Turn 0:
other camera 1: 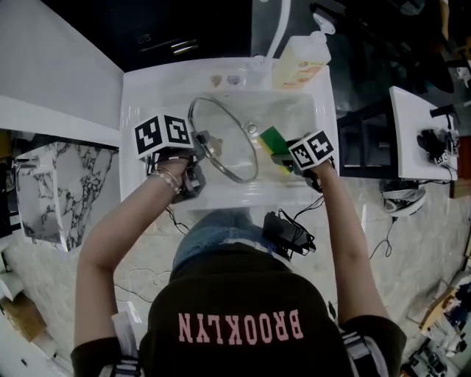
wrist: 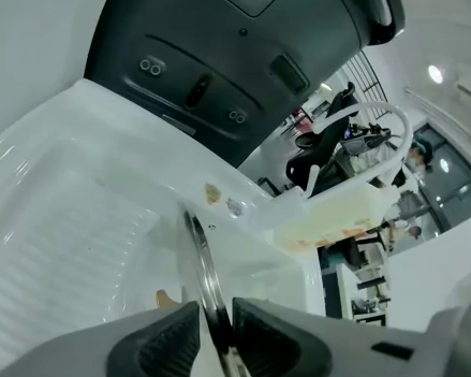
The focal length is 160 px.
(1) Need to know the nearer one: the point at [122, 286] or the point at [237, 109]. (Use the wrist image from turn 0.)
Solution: The point at [122, 286]
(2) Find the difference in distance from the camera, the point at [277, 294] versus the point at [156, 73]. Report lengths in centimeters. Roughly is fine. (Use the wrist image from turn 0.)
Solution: Approximately 7 centimeters
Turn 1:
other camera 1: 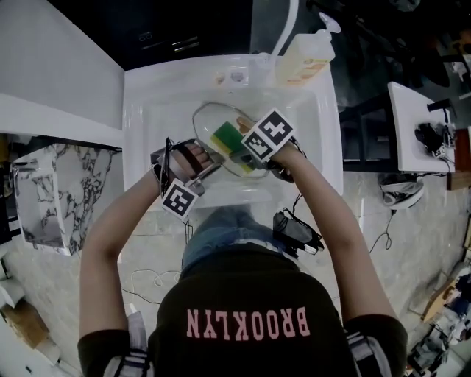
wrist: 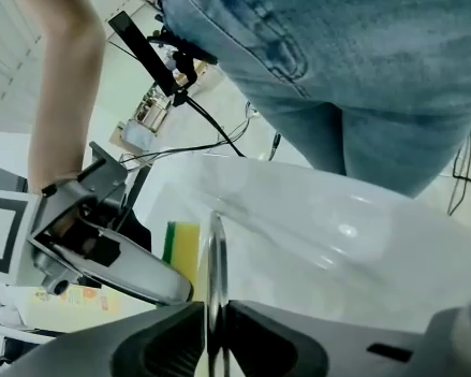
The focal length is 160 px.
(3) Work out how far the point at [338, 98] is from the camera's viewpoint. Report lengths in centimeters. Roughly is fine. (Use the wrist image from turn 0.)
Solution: Approximately 97 centimeters
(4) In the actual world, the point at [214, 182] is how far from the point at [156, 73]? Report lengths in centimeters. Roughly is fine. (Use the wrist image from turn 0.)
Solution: Approximately 27 centimeters
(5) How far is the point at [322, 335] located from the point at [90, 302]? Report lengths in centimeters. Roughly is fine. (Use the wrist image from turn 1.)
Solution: Approximately 40 centimeters
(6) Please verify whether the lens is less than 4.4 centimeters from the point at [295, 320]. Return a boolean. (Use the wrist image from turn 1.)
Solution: False
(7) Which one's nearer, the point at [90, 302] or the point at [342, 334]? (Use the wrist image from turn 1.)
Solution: The point at [342, 334]
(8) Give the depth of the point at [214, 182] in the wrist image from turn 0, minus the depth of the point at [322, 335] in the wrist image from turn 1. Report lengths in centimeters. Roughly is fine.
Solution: 27 centimeters
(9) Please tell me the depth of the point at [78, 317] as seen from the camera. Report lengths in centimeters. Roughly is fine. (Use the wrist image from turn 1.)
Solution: Approximately 15 centimeters
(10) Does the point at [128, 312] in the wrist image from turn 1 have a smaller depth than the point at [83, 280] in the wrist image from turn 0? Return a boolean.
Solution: False
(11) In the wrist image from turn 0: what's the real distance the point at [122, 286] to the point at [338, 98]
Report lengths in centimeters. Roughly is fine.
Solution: Approximately 139 centimeters
